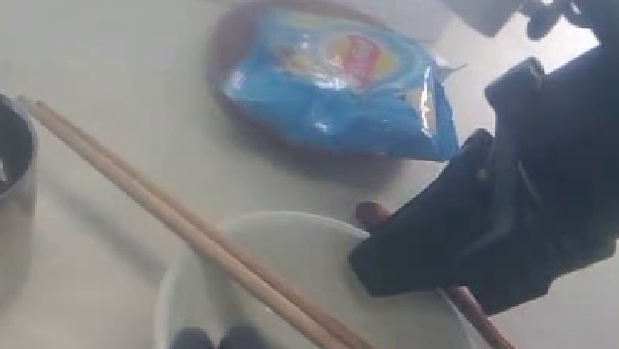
range the blue snack bag at [335, 83] to the bowl at [413, 329] (cm) = 14.8
width of the blue snack bag in scene (cm) = 12.4
camera proximity the bowl at [413, 329] vs the blue snack bag = bowl
